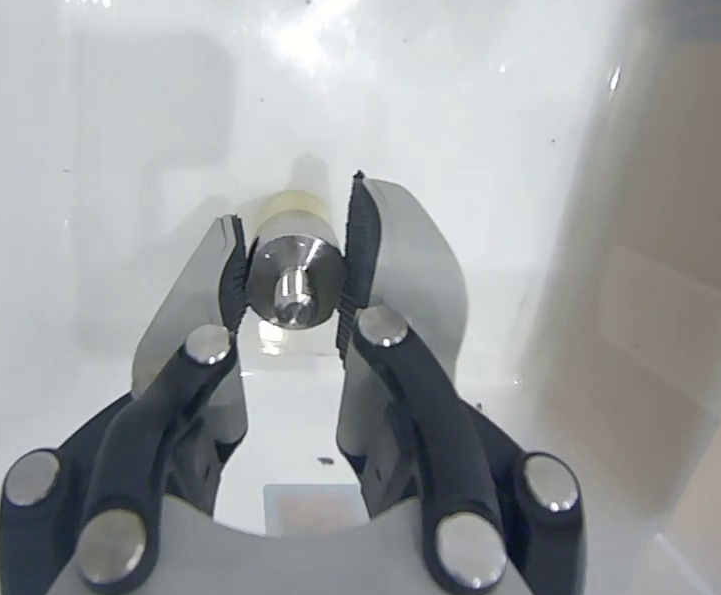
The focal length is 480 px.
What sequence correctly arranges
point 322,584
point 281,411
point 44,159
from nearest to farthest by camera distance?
point 322,584
point 44,159
point 281,411

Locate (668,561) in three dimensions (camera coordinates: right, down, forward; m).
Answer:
(0.083, 0.071, 0.143)

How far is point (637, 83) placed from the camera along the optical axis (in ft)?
0.491

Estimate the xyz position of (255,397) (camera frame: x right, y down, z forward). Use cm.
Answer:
(-4.0, 3.7, 18.3)

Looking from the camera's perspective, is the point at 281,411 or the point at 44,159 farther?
the point at 281,411

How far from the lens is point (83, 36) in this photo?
0.116m

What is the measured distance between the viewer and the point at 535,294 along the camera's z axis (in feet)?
0.626

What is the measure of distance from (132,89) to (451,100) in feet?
0.323

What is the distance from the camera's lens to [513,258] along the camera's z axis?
18.2 cm

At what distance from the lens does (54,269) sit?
14.5cm

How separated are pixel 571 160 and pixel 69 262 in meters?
0.173

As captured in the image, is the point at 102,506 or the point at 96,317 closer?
the point at 102,506

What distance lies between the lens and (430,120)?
0.150 meters

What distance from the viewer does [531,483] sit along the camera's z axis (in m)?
0.076

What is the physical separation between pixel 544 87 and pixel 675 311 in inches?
3.11

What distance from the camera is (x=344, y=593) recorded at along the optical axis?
6.0 cm

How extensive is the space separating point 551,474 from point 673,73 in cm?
12.8

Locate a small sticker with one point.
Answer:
(311, 512)
